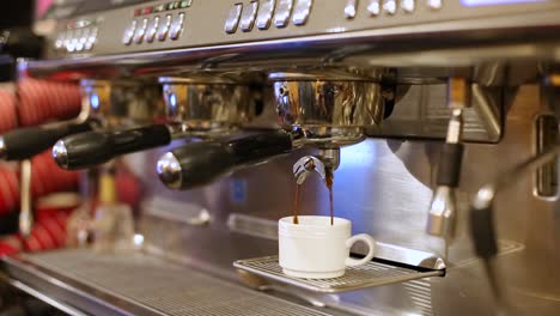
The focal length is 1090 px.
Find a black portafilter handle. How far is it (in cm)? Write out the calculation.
Pixel: (218, 158)
Edges: (158, 174), (291, 138)
Apparent span = sqrt((291 - 158)^2 + (174 - 138)^2) = 138 px
Actual span ≈ 11.1 cm
Depth = focal length * actual span / apparent span = 1090 * 11.1 / 138 = 87.7 cm
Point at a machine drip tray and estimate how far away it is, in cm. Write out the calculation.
Pixel: (351, 274)
Edges: (236, 267), (444, 269)
Apparent span = sqrt((444 - 236)^2 + (269 - 267)^2) = 208 px
Actual span ≈ 18.5 cm
Depth = focal length * actual span / apparent span = 1090 * 18.5 / 208 = 96.9 cm
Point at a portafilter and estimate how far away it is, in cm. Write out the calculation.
Pixel: (298, 120)
Edges: (159, 177), (379, 86)
Apparent span = sqrt((379 - 159)^2 + (177 - 86)^2) = 238 px
Actual span ≈ 20.5 cm
Depth = focal length * actual span / apparent span = 1090 * 20.5 / 238 = 93.9 cm
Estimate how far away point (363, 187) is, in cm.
105.8
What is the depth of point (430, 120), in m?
0.979
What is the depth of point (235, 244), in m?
1.232
